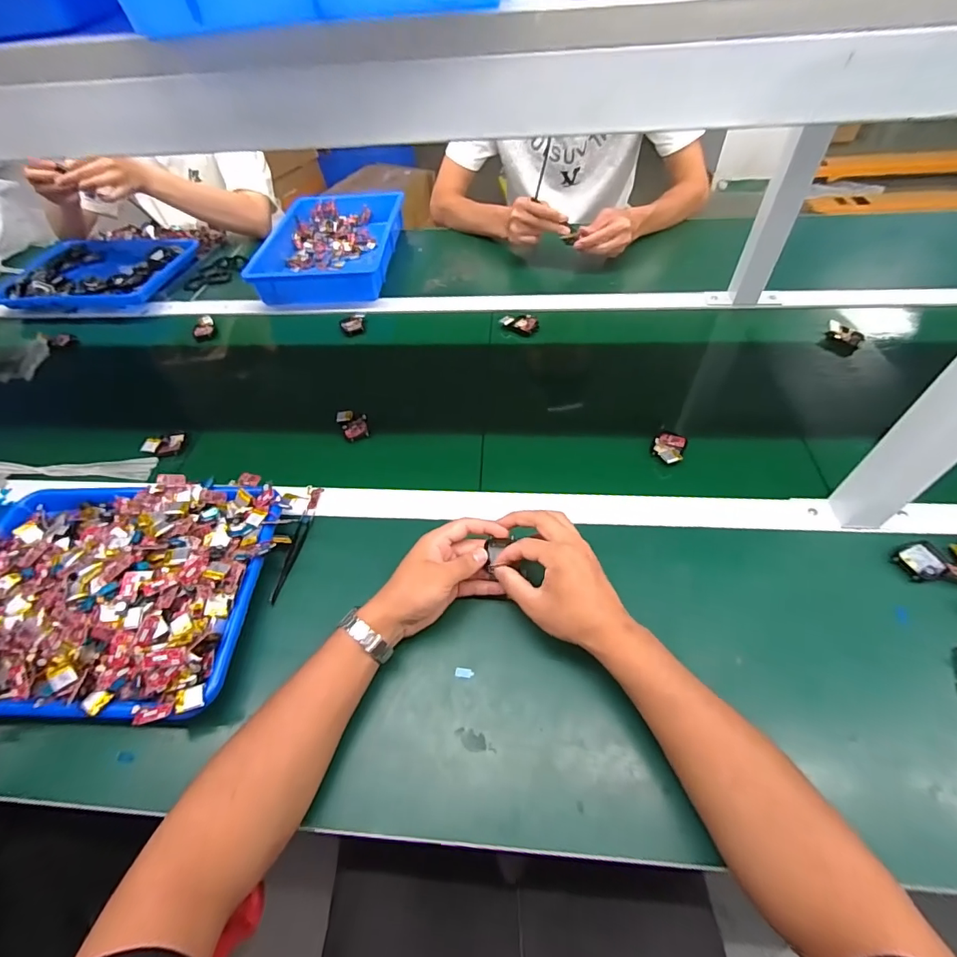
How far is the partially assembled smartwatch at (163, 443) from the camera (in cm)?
65.1
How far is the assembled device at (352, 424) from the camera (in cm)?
65.0
